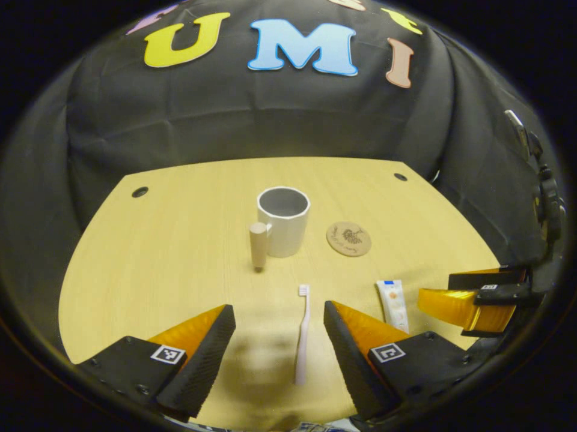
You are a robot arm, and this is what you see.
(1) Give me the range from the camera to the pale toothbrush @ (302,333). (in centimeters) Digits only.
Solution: 22.1
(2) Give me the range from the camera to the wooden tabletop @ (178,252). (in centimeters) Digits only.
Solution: 32.2
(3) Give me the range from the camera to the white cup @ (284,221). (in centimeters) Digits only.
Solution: 27.3
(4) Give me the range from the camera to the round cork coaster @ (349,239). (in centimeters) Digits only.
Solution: 38.0
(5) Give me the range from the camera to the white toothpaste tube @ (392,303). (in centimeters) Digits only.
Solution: 25.7
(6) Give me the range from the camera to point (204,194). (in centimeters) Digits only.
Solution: 47.7
